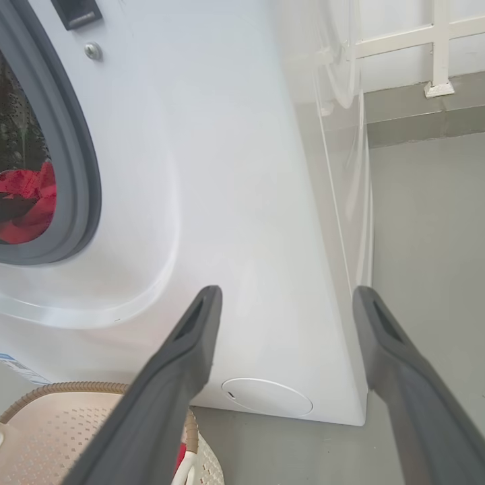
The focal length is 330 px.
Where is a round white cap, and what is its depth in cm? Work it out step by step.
Position in the image: (267, 396)
Edges: (222, 390), (312, 405)
Size in pixels = √((312 - 222)² + (405 - 390)²) = 91 px
Actual size ≈ 10.1 cm
Depth = focal length · actual size / size in pixels = 330 · 10.1 / 91 = 36.6 cm
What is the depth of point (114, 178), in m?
0.215
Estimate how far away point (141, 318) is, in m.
0.295
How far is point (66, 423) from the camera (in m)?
0.412
